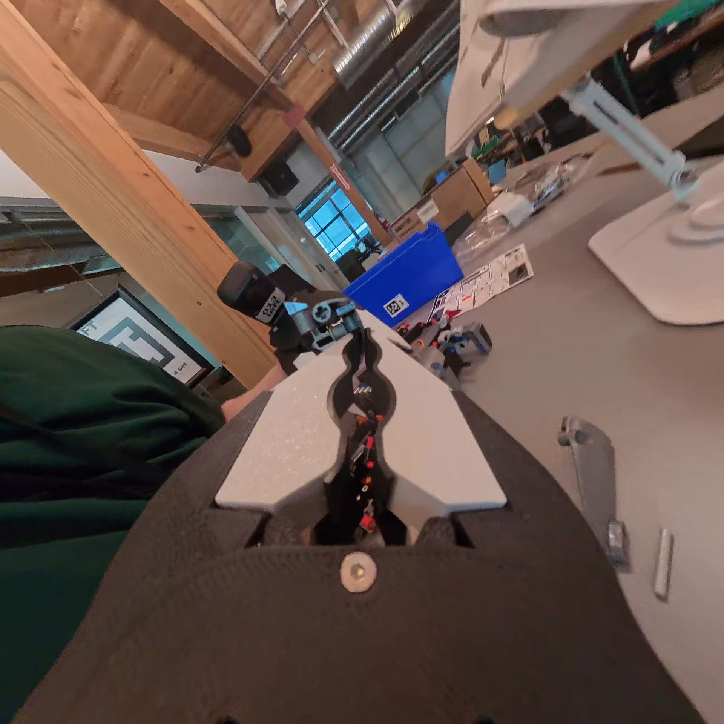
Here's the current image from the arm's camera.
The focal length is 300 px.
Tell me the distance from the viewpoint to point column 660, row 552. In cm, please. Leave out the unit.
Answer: 11.3
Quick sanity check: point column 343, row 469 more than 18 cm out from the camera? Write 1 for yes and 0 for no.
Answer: 1
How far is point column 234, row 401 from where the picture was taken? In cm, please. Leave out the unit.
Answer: 51.2
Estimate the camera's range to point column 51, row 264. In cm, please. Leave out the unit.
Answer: 281.9
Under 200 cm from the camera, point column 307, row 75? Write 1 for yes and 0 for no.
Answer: 0
